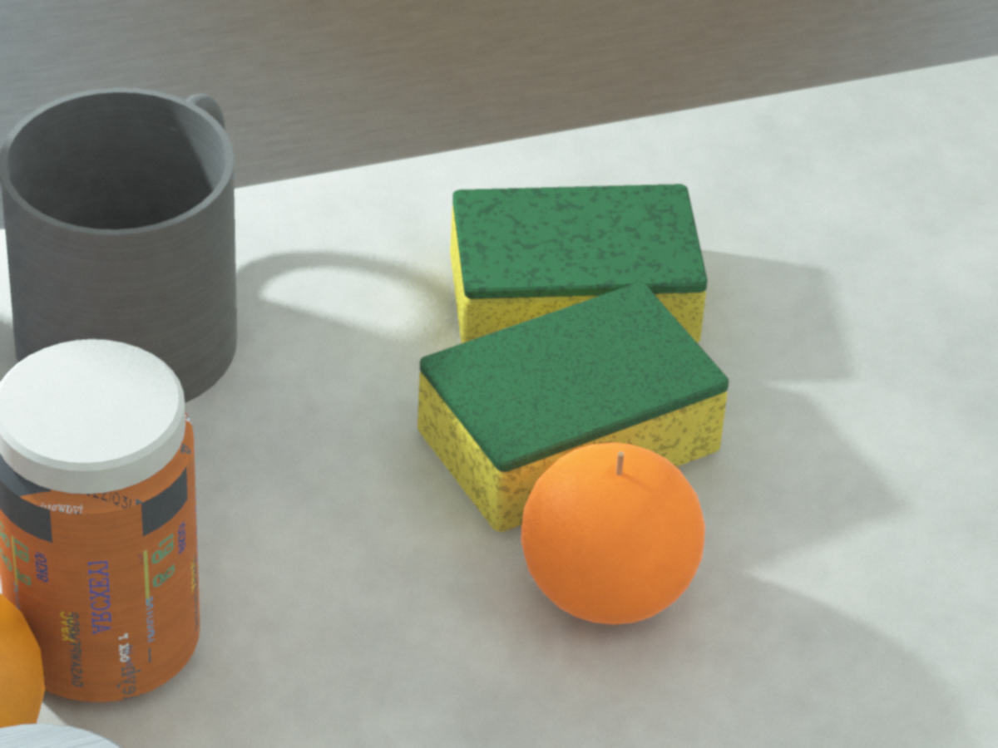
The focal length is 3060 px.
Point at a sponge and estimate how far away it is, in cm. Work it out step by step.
Position in the image: (568, 396)
Endpoints: (435, 454), (706, 353)
Size in pixels = √((706 − 435)² + (454 − 353)²) = 289 px
Real size ≈ 11.5 cm
Distance from the camera = focal length × real size ÷ size in pixels = 3060 × 11.5 ÷ 289 = 121.8 cm
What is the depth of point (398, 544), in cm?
119.2
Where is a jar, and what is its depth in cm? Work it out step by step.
Position in the image: (100, 517)
Endpoints: (91, 339), (103, 701)
Size in pixels = √((103 − 91)² + (701 − 339)²) = 362 px
Real size ≈ 13.5 cm
Distance from the camera = focal length × real size ÷ size in pixels = 3060 × 13.5 ÷ 362 = 114.1 cm
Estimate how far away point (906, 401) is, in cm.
126.4
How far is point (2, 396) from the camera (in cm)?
106.4
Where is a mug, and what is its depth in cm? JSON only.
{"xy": [124, 185], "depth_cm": 127.0}
